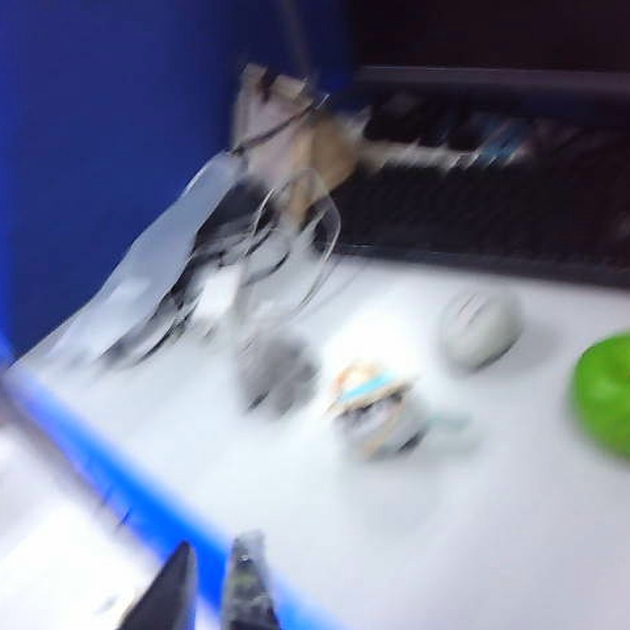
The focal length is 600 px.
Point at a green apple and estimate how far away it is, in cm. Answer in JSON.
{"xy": [626, 393], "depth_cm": 36.9}
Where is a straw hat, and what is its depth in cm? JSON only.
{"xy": [366, 386], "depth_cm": 44.6}
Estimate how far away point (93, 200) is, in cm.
73.9
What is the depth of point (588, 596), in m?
0.352
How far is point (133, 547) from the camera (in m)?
0.479
